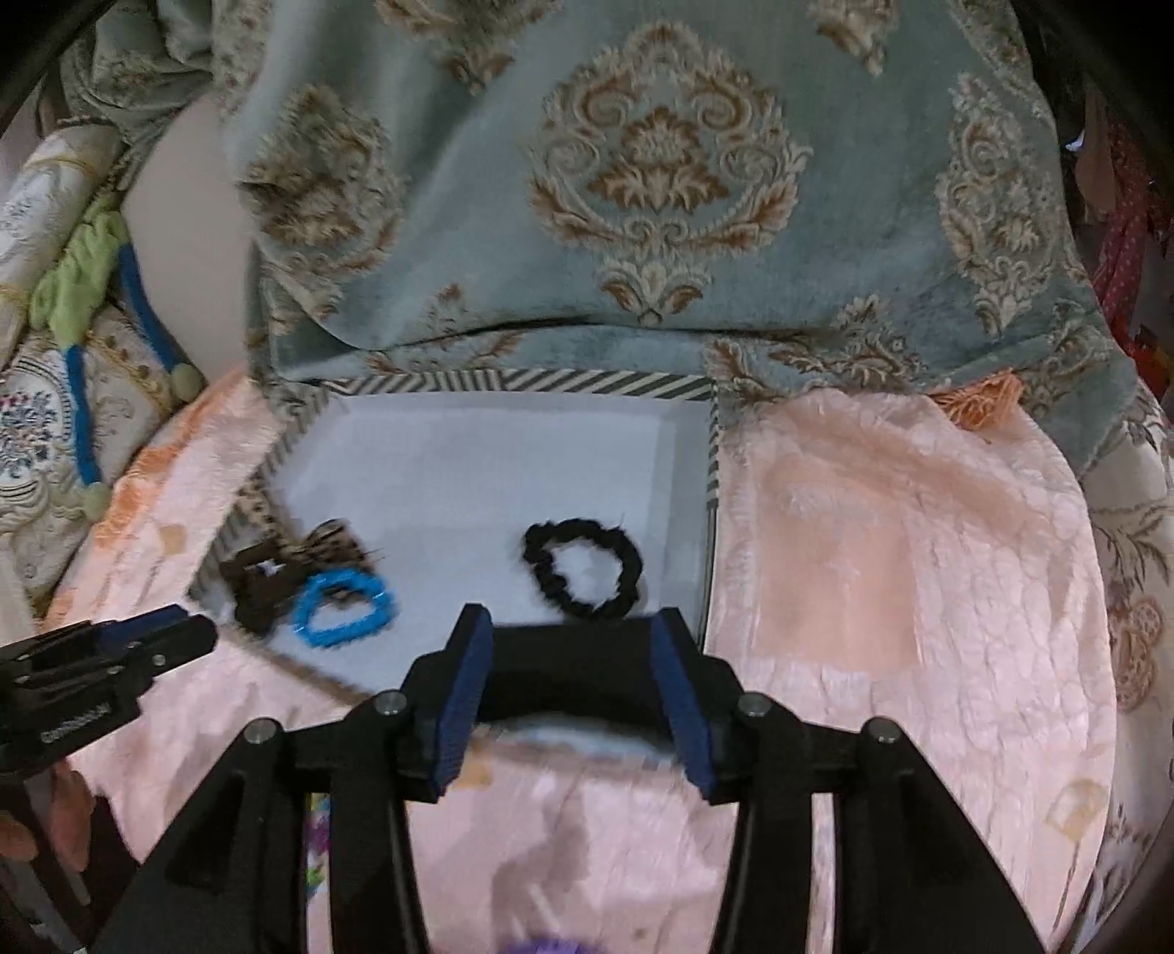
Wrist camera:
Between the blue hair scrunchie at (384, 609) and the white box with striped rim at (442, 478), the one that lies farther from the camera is the white box with striped rim.
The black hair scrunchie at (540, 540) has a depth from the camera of 24.1cm.
